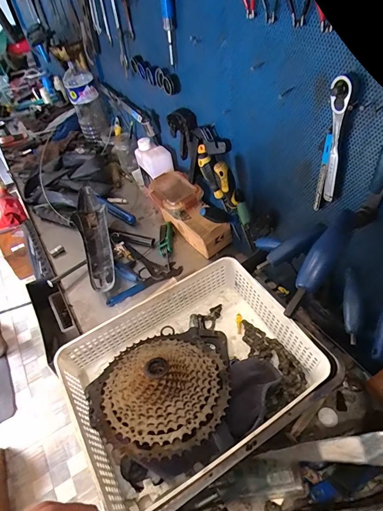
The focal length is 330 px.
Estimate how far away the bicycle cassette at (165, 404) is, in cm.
46.7
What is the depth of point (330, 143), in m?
0.439
